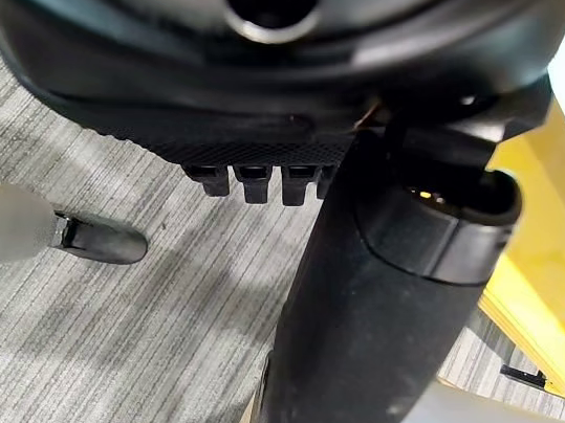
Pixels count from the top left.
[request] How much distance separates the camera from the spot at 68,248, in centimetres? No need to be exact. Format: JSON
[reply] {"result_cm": 48}
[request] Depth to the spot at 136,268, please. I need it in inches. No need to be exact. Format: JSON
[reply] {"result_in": 21}
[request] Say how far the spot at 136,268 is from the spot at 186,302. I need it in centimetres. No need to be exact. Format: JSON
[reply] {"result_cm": 10}
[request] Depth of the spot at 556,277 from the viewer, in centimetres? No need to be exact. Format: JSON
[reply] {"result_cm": 66}
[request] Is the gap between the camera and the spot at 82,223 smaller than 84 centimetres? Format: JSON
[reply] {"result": true}
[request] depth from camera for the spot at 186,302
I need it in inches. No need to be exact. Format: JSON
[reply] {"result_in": 22}
